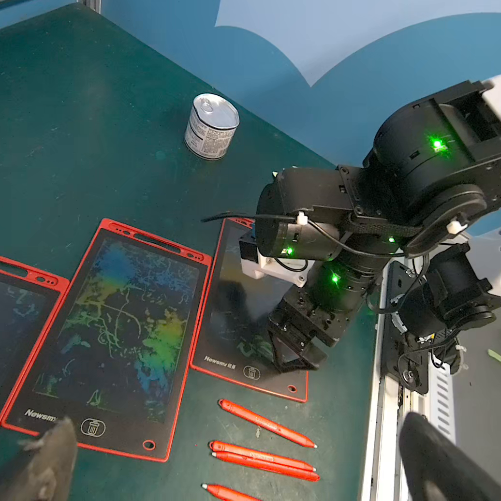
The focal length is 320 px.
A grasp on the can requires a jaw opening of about 7.0 centimetres.
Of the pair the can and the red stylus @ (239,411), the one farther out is the can.
